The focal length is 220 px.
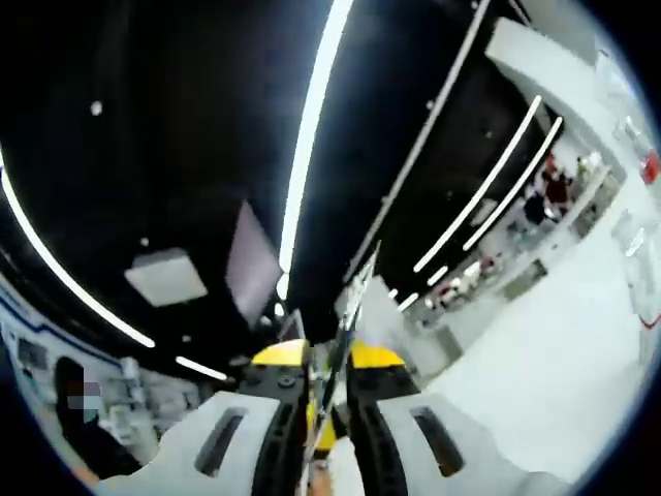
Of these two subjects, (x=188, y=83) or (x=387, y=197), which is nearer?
(x=188, y=83)

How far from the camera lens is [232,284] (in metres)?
1.180

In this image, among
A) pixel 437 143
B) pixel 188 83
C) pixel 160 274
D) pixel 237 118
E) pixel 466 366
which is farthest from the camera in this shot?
pixel 437 143

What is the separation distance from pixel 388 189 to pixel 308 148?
150.8 centimetres

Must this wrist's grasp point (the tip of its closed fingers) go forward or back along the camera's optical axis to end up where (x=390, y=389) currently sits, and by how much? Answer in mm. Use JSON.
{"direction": "back", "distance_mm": 62}

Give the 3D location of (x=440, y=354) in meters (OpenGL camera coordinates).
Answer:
(1.543, -1.489, -2.485)

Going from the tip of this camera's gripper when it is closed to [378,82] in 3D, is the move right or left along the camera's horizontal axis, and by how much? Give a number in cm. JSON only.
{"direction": "right", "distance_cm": 46.9}

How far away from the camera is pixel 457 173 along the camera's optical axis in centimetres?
299.5

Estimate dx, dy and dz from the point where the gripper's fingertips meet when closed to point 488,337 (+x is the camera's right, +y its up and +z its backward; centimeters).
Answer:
(53.1, -25.2, -42.8)

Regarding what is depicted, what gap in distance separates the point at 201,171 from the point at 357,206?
203.6 centimetres

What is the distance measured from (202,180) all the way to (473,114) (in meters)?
3.449

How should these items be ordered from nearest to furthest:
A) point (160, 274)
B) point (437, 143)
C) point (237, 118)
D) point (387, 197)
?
point (237, 118) < point (160, 274) < point (437, 143) < point (387, 197)

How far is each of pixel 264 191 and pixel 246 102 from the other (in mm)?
1012

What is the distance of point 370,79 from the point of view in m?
1.596

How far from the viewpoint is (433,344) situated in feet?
8.626

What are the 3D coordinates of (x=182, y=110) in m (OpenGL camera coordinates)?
(-1.234, 1.156, -1.274)

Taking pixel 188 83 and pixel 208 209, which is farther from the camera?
pixel 208 209

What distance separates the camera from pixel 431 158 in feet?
8.628

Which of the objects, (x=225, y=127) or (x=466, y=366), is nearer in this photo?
(x=466, y=366)

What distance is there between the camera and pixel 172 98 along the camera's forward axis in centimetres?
115.2

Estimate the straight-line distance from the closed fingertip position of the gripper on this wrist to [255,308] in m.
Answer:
0.938

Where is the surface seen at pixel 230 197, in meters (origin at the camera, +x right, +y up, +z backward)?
(-1.046, 0.526, -2.151)

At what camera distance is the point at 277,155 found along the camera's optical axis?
6.650 feet

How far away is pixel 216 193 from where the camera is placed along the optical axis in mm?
2031

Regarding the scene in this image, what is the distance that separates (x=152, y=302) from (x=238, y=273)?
235.8cm

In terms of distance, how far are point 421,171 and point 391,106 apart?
3.822 ft

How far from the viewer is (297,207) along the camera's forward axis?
2.351 m
